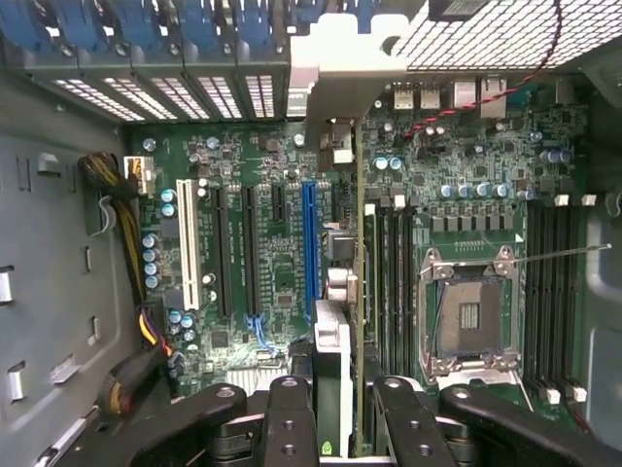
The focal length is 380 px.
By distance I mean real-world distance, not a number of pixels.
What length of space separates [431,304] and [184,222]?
18.2 cm

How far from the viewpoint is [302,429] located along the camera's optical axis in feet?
0.270

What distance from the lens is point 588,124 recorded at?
0.903 feet

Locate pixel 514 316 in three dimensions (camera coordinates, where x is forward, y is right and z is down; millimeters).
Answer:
(284, 153, 59)

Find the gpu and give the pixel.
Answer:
(342,293)

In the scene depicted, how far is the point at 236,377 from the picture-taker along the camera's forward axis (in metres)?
0.271

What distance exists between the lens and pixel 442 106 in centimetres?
25.8

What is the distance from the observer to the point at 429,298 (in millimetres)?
278

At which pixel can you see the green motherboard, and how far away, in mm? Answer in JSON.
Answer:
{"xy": [263, 157], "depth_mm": 262}

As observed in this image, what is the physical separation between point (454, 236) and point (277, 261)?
0.421ft

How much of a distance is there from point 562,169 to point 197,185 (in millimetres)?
261

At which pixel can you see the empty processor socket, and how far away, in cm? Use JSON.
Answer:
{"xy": [471, 311], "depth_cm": 28.2}

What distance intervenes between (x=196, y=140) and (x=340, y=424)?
0.669 ft

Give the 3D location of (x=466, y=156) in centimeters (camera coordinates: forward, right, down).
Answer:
(27.0, 11.1, -5.8)

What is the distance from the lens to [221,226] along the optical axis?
255 mm

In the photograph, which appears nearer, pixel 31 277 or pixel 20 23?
pixel 20 23

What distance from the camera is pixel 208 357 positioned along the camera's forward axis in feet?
0.886

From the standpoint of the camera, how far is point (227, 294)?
26.6 cm

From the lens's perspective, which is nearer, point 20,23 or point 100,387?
point 20,23

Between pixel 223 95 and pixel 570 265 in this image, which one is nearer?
pixel 223 95
